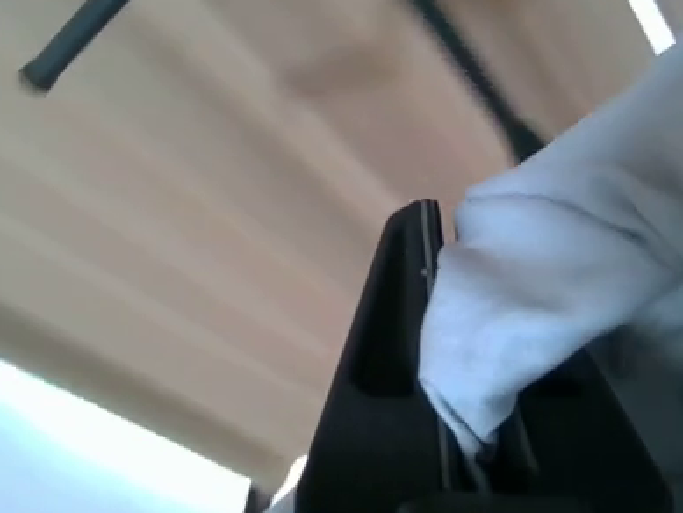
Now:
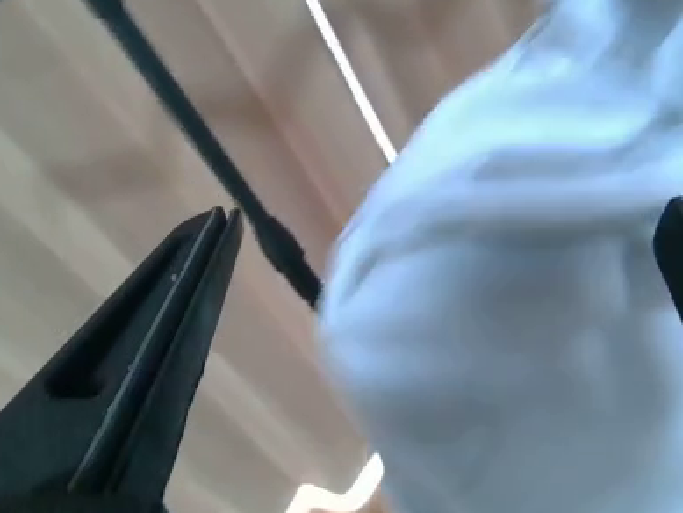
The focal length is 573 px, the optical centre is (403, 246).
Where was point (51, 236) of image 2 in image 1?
[290, 138]
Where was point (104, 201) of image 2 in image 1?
[334, 101]
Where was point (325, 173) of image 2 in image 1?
[562, 55]
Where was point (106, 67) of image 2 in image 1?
out of view
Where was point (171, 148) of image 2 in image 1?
[395, 41]
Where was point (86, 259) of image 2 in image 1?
[321, 159]
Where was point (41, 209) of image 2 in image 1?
[279, 113]
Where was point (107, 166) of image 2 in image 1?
[335, 65]
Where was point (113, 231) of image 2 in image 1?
[343, 131]
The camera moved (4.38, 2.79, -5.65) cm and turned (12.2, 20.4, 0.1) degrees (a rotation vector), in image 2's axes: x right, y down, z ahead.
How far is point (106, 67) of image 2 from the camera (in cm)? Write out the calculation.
In image 1: out of view, so can't triangulate
Depth ≈ 70.3 cm
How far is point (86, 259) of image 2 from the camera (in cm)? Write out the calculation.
In image 1: (321, 159)
Lens distortion: small
With the camera's turn undone = (321, 159) rotated by (-12.2, -20.4, -0.1) degrees = (93, 280)
Disparity in y = 280 - 259 = 21 px
Pixels from centre = 280 - 246 = 34 px
Depth = (focal length * move down - pixels from centre * move ahead) / disparity = (573 * 2.79 - 34 * (-5.65)) / 21 = (1598.67 - (-192.1)) / 21 = 1790.77 / 21 = 85.3 cm
